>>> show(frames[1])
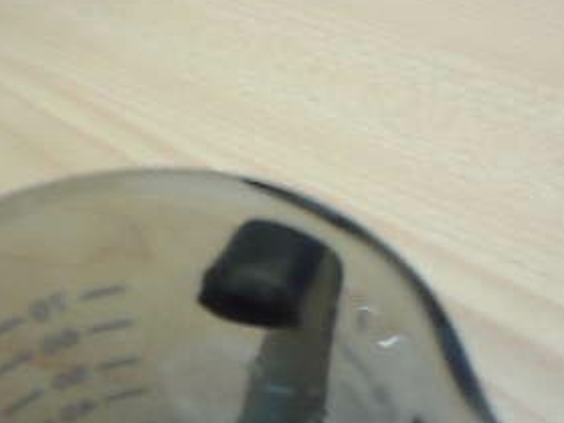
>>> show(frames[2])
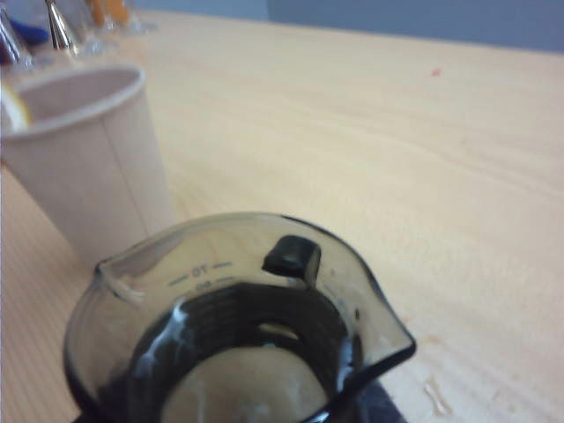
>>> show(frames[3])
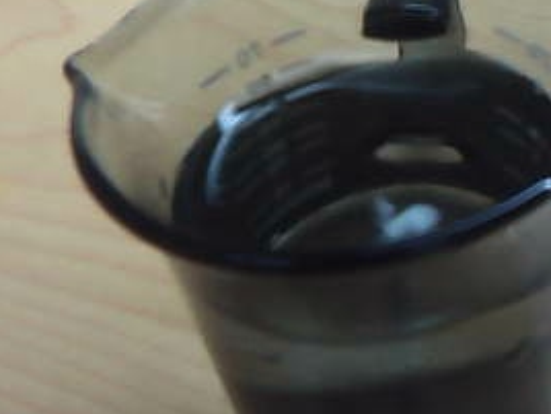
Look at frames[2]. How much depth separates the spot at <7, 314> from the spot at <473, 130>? About 0.081 m further away.
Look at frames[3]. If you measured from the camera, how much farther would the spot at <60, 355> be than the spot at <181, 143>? The spot at <60, 355> is 0.050 m farther back.
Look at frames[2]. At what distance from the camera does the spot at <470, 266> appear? 0.191 m, roughly.
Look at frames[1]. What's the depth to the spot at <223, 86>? Estimated at 0.217 m.
